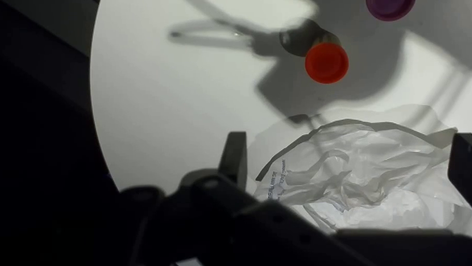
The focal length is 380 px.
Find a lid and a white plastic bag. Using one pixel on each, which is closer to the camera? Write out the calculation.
Lid: at (325, 63), depth ~ 45.3 cm
White plastic bag: at (360, 177), depth ~ 56.7 cm
Depths: 45.3 < 56.7
Closer: lid
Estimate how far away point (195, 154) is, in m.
0.605
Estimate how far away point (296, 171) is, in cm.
55.2
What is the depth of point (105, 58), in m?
0.540
